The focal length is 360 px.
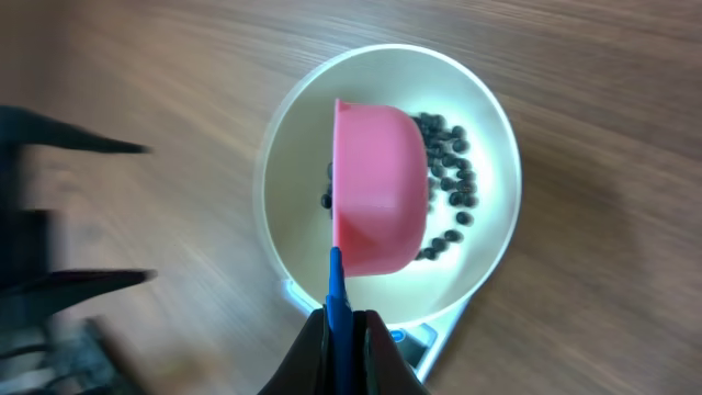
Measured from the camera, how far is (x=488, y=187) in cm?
23.4

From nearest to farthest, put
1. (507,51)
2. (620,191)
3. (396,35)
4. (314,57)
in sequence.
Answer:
(620,191) < (507,51) < (396,35) < (314,57)

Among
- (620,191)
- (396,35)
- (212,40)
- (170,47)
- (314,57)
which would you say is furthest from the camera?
(170,47)

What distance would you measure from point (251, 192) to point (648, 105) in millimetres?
354

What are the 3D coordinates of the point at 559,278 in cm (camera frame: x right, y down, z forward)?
(15.0, 5.7, 24.9)

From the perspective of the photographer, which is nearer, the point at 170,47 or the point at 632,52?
the point at 632,52

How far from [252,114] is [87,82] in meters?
0.41

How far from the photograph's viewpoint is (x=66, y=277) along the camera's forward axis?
0.26m

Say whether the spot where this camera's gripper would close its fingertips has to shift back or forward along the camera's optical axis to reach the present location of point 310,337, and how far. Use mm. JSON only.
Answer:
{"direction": "back", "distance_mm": 19}

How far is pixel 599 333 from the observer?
0.775 ft

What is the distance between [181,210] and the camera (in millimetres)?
462

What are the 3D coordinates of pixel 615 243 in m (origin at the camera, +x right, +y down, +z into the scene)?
(0.179, 0.031, 0.234)

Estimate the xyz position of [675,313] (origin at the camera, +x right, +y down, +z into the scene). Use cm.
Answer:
(20.3, 7.2, 21.8)

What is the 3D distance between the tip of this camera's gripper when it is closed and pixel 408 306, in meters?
0.13

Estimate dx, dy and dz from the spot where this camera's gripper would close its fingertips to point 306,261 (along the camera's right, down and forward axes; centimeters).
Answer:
(-2.9, 1.2, 16.1)

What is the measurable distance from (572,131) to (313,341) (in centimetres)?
25.5

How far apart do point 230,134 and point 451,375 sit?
0.34 m

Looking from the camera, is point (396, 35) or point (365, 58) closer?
point (365, 58)

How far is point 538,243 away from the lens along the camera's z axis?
0.26m

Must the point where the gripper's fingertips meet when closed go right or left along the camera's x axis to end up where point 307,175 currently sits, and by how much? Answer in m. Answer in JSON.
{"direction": "left", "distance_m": 0.031}

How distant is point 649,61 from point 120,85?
64.9 cm

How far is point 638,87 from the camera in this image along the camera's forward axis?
232 mm

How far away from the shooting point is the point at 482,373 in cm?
27.2

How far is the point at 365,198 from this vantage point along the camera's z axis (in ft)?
0.39

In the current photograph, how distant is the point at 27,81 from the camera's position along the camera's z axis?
0.73 metres

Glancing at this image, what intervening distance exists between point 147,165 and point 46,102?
14.72 inches

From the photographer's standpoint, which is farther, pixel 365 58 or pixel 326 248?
pixel 326 248
